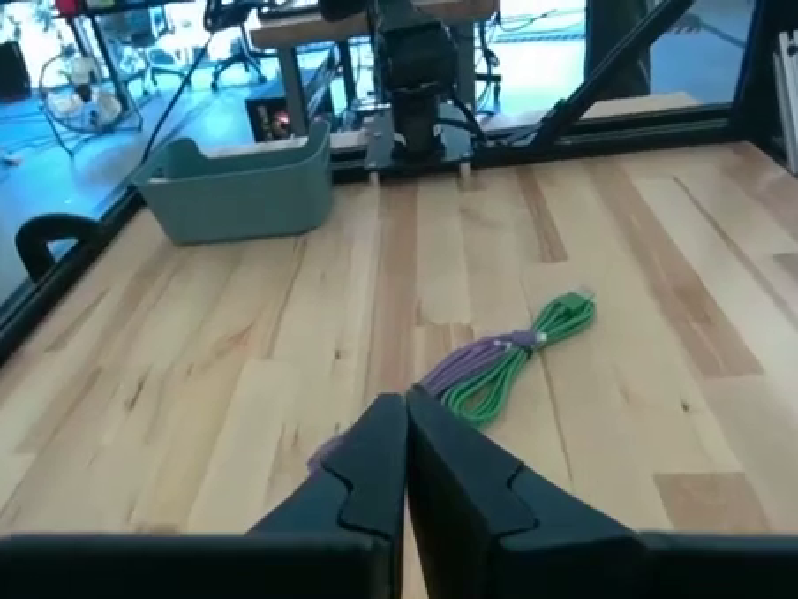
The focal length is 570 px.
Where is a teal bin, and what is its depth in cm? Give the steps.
Position in the image: (256, 195)
Edge pixels: (143, 198), (331, 174)
Span in the image = √((331 - 143)² + (198 - 174)²) = 190 px
Real span ≈ 20.3 cm
Distance from the camera = focal length × real span / span in the image = 570 × 20.3 / 190 = 60.9 cm
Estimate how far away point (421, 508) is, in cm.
9.0
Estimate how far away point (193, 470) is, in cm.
37.6
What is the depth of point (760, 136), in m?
0.622
